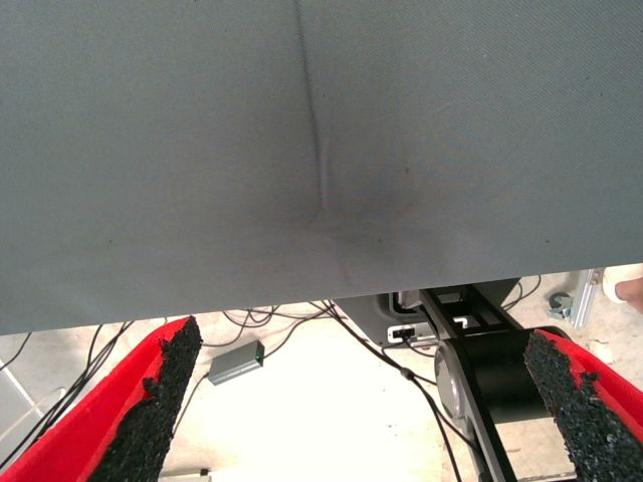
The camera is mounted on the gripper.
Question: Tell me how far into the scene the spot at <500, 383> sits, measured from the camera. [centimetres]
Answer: 51.0 cm

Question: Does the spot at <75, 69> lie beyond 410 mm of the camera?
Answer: nope

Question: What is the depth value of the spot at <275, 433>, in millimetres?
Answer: 1730 mm

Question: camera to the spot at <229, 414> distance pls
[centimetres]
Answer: 164.4 cm

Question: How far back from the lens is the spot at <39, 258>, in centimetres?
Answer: 22.8 cm

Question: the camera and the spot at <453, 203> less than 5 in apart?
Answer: nope

